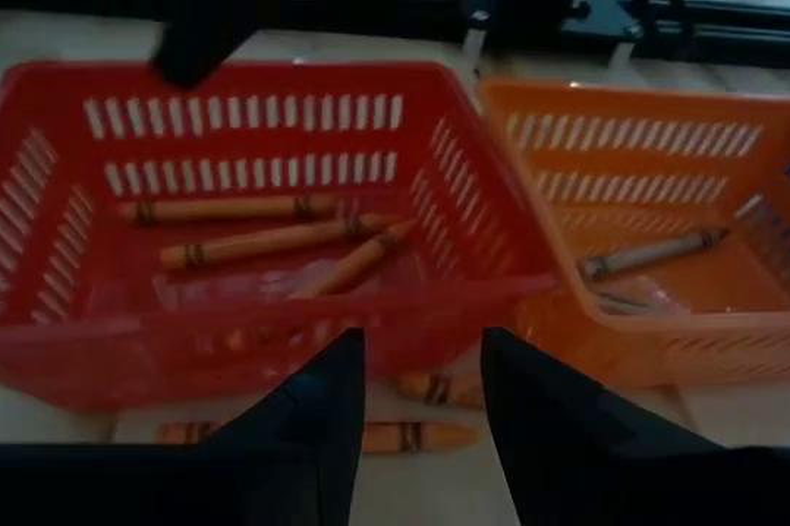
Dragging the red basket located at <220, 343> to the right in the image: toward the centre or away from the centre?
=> toward the centre
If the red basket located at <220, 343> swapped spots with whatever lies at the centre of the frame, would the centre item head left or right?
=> left
